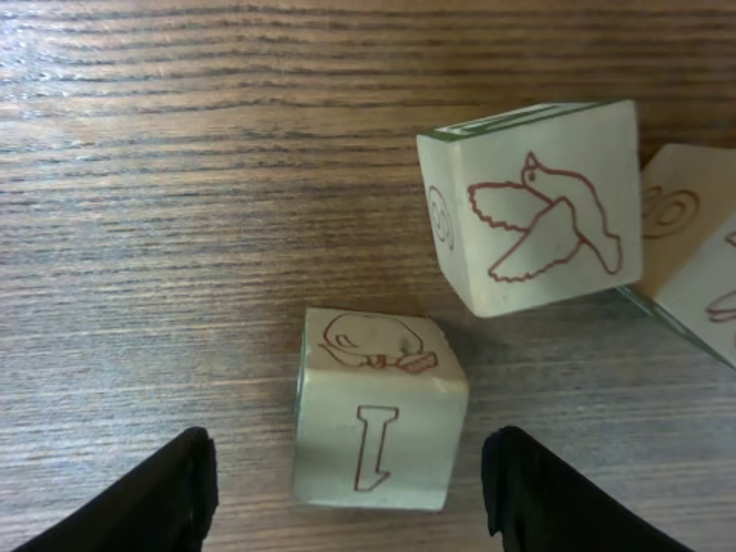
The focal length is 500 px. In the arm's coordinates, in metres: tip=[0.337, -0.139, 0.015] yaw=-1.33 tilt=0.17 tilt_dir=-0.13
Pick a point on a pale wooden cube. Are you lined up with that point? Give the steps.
Pale wooden cube: pixel (382, 381)
Going straight down, the gripper lands at: (354, 453)
Offset right in the picture ≈ 0.005 m
Offset up in the picture ≈ 0.017 m
Picture right, in the arm's axes = (cos(yaw), sin(yaw)) = (cos(-1.33), sin(-1.33)) = (0.238, -0.971)
Picture up, in the arm's axes = (-sin(yaw), cos(yaw)) = (0.971, 0.238)
Move = offset right × picture right + offset up × picture up = 0.005 × (0.238, -0.971) + 0.017 × (0.971, 0.238) = (0.018, -0.001) m
Goal = tip + move = (0.337, -0.139) + (0.018, -0.001) = (0.355, -0.140) m
Distance to move = √(0.018² + (-0.001)²) = 0.018 m
Lined up (within 0.02 m)? 0.018 < 0.02, so yes
